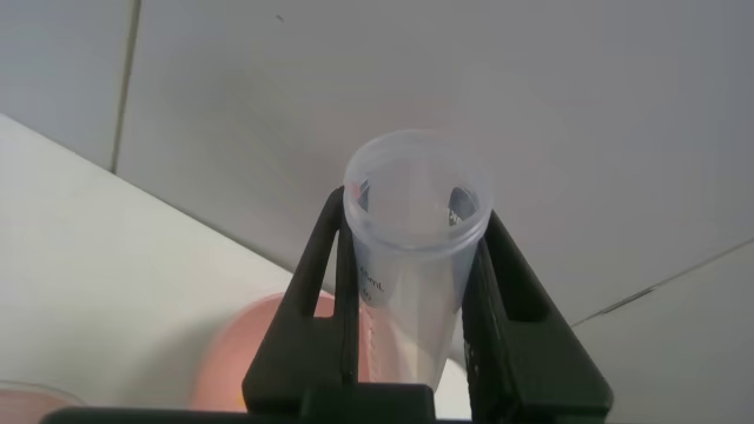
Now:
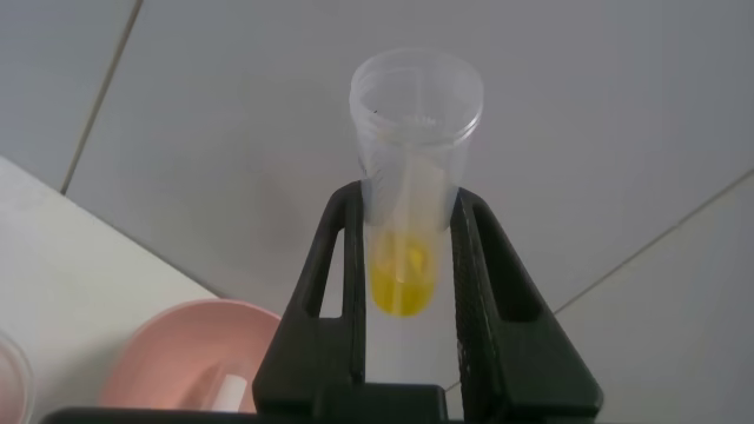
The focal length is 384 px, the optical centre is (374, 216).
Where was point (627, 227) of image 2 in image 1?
out of view
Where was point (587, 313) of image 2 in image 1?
[705, 281]
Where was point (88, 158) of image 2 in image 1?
[130, 135]
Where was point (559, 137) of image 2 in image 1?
[711, 76]
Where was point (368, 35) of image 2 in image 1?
out of view
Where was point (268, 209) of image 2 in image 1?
[327, 179]
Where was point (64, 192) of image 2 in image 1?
[114, 171]
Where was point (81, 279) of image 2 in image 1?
[149, 265]
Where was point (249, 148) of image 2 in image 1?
[299, 115]
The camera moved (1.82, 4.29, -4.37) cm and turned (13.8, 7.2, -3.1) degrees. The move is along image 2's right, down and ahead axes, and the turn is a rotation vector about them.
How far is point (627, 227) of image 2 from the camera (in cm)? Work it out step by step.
Match in image 1: out of view, so can't triangulate
Depth ~ 29.1 cm
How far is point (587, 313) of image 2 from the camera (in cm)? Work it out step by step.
Match in image 1: (705, 281)
Lens distortion: small
With the camera's turn undone = (705, 281) rotated by (-13.8, -7.2, 3.1) degrees = (643, 388)
Shift in y = 388 - 313 = 75 px
Pixels from centre = 388 - 216 = 172 px
Depth = (focal length * move down - pixels from centre * move ahead) / shift = (384 * 4.29 - 172 * (-4.37)) / 75 = (1647.36 - (-751.64)) / 75 = 2399 / 75 = 32.0 cm
